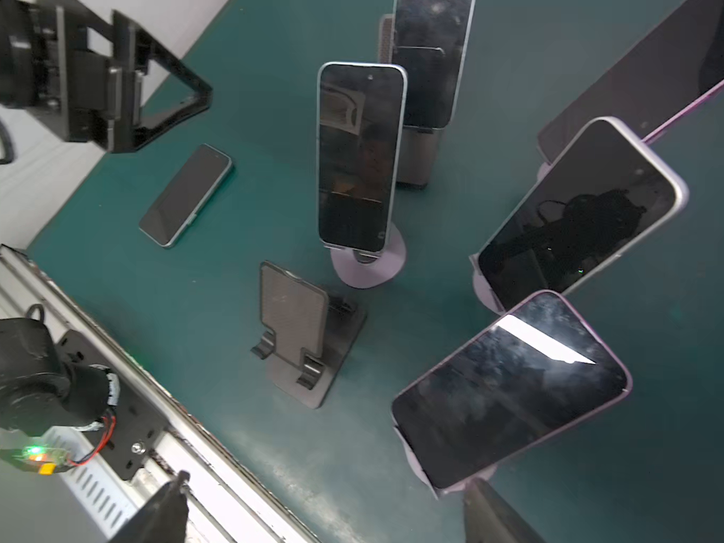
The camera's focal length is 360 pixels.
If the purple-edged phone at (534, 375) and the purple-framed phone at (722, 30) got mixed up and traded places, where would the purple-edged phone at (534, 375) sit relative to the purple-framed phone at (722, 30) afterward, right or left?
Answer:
right
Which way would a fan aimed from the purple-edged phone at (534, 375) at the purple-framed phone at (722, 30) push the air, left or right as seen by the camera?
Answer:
right
